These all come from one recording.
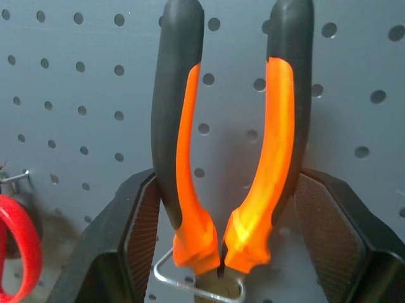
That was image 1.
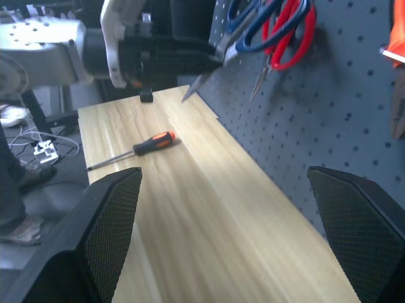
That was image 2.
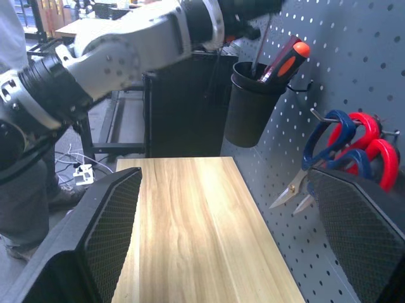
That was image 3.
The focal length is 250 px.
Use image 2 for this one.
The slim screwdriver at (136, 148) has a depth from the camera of 47.0 cm.
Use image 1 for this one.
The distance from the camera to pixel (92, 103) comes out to 13.6 cm.
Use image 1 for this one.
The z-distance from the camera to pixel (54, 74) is 13.8 cm.
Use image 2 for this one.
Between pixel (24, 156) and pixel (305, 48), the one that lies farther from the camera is pixel (24, 156).
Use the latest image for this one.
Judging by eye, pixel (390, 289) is 6.3 cm from the camera.
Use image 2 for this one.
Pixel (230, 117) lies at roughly 49.4 cm from the camera.
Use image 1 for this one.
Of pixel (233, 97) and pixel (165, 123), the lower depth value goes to pixel (165, 123).
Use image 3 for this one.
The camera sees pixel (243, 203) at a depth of 50.2 cm.
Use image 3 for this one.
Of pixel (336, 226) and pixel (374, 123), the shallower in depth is pixel (336, 226).
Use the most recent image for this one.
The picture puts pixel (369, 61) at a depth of 24.0 cm.
